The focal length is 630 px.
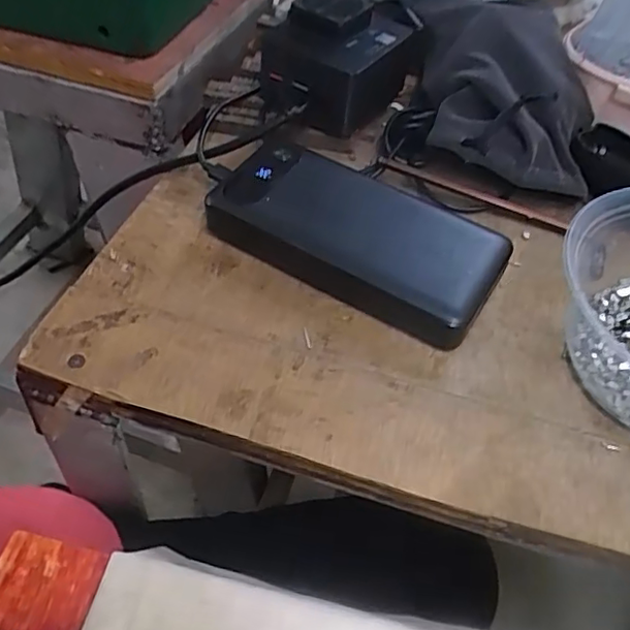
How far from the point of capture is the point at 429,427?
28.4cm

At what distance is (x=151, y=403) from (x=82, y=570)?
7.6cm

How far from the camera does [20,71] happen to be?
55.2 cm

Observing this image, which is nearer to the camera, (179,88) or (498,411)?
(498,411)

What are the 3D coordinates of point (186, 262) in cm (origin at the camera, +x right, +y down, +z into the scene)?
(-7.0, -2.8, 34.2)

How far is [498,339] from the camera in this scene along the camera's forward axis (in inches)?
12.62

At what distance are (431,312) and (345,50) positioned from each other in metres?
0.183

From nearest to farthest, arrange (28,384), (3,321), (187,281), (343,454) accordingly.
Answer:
(343,454) → (28,384) → (187,281) → (3,321)

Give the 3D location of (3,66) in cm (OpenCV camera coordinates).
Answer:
(-27.4, -21.8, 55.5)

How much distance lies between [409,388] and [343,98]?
19.1 centimetres

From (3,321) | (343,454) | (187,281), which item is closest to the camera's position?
(343,454)

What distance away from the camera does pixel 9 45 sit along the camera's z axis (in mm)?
548

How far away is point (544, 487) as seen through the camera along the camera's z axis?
0.269m

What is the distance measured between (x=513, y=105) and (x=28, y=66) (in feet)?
1.368

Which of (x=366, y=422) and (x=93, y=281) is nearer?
(x=366, y=422)

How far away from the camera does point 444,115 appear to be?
1.279ft

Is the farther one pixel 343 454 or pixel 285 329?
pixel 285 329

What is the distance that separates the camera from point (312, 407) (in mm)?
287

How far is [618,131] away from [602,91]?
1.09 inches

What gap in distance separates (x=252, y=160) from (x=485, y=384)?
182 mm

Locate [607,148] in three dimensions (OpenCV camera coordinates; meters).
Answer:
(0.188, -0.107, 0.406)

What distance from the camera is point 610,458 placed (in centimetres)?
28.0

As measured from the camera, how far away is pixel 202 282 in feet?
1.094
